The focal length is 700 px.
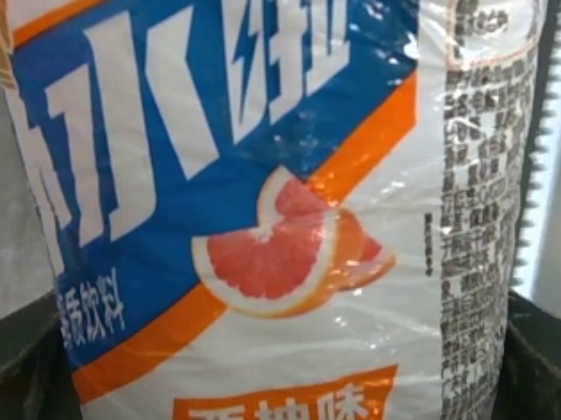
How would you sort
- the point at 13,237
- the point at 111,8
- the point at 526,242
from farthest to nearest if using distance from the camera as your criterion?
the point at 526,242, the point at 13,237, the point at 111,8

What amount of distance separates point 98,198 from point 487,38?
0.131ft

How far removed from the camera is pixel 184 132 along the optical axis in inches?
2.50

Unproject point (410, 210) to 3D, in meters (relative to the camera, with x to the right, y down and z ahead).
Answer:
(0.013, 0.000, 0.068)

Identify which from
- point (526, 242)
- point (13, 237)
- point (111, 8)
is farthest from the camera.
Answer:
point (526, 242)

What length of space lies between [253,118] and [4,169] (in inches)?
11.54

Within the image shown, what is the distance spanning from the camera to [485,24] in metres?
0.064

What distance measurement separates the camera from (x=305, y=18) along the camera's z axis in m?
0.060

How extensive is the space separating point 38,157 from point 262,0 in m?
0.027

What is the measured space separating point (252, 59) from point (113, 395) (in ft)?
0.134

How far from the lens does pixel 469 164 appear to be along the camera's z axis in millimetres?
69

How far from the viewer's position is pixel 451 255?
71 millimetres

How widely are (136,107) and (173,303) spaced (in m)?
0.020

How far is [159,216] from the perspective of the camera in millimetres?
66

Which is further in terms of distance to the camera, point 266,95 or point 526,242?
point 526,242

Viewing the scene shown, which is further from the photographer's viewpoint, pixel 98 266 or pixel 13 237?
pixel 13 237

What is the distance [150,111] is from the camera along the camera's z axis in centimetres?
6.3

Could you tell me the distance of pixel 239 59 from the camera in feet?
0.201

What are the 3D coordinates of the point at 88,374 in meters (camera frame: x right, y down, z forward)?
(-0.022, 0.018, 0.080)

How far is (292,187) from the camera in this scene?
6.5 cm

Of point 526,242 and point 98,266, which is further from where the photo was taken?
point 526,242

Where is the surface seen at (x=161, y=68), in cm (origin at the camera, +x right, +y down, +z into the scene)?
(-1.1, -1.3, 6.2)
